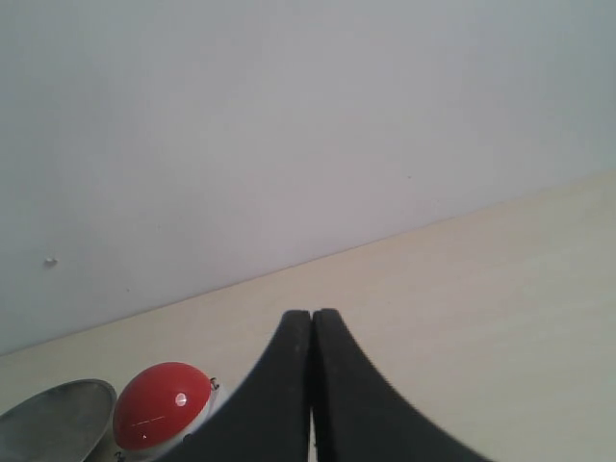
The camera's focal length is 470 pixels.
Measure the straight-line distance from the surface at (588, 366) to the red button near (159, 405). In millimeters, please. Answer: 347 mm
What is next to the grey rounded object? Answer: A shiny red dome on a white base is next to it.
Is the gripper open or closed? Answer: It looks closed.
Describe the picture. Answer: A dark gripper points over a pale wooden surface against a plain light wall, with a red dome-shaped object and a grey rounded object at the lower left.
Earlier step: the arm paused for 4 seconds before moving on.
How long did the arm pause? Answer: The arm paused for 4 seconds.
